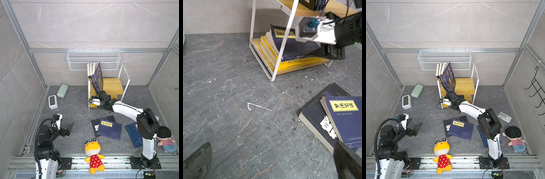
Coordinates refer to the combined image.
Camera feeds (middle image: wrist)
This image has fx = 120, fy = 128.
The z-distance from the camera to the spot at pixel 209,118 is 11.5 in.
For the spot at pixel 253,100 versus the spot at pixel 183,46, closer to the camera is the spot at pixel 253,100.
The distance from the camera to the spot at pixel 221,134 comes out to 10.9 in.
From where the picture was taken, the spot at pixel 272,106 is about 13.8 in away.
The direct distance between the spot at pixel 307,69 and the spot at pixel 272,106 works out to 9.3 in.
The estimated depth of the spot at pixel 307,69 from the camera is 19.4 in.
